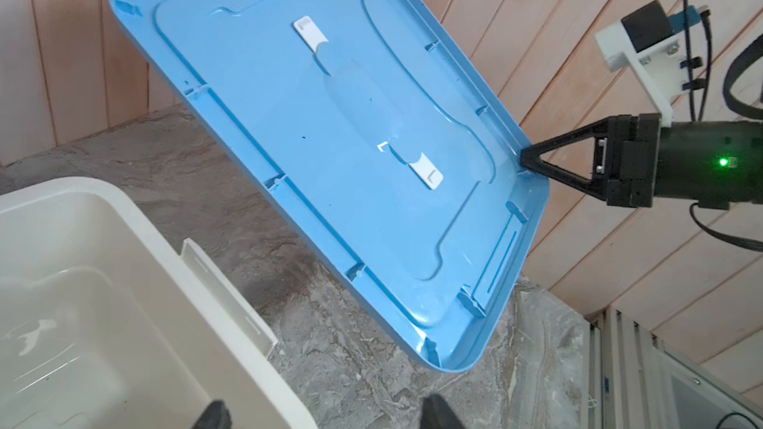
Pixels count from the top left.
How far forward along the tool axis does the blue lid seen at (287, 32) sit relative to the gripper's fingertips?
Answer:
Roughly 25.3 centimeters
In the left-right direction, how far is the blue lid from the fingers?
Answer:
Left 2.4 centimeters
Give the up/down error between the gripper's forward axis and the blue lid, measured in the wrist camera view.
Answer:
Up 5.8 centimeters
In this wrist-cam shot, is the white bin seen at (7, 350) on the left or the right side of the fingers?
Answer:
Left
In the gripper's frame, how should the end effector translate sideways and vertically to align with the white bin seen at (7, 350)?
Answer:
Left 22.7 centimeters / down 13.4 centimeters
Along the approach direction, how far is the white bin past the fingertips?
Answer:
Roughly 14.8 centimeters
